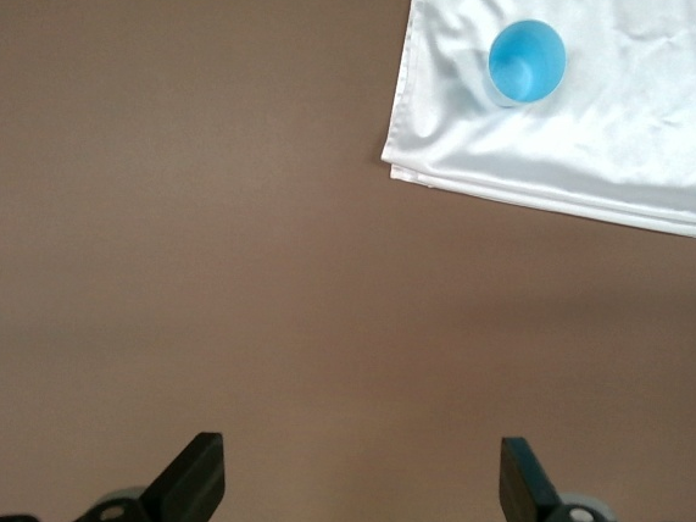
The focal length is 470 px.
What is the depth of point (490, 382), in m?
0.602
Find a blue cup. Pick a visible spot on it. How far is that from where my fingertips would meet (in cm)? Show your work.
Where the fingertips would meet: at (362, 458), depth ≈ 16.4 cm
Blue cup: at (528, 60), depth ≈ 51.7 cm
Ahead = object depth - fingertip depth = 51.7 - 16.4 = 35.3 cm
Right of the fingertips ≈ 16.0 cm
Down from the fingertips ≈ -30.3 cm
Distance = √(ahead² + right² + down²) = √(35.3² + 16.0² + (-30.3)²) = 49.2 cm
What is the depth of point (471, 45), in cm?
52.3
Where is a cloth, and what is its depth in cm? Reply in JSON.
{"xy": [655, 137], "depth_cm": 53.9}
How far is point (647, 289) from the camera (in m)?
0.576
